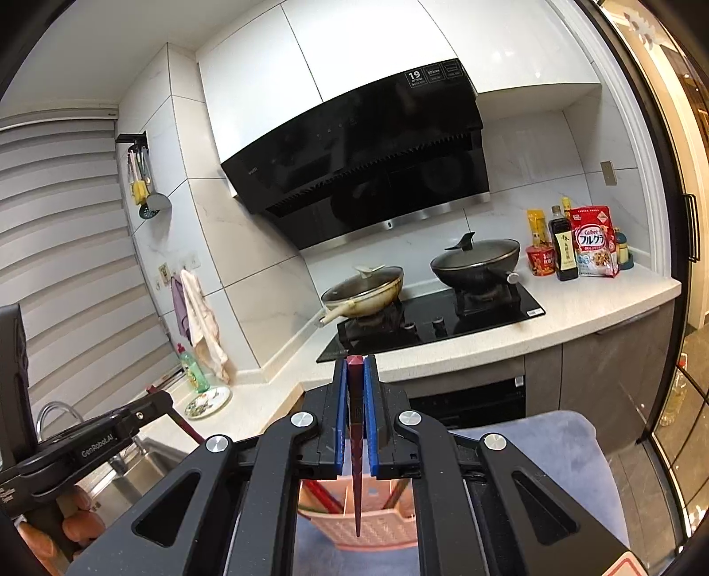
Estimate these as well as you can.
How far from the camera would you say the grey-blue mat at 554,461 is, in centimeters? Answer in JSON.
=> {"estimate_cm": 31.3}
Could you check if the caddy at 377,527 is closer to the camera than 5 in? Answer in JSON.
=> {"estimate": false}
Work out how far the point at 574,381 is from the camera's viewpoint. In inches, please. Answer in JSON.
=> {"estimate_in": 23.4}
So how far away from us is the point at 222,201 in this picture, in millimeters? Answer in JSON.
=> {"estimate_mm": 877}
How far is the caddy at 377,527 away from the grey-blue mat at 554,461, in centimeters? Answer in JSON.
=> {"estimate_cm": 31.6}
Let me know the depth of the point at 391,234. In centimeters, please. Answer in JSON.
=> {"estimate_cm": 119.1}
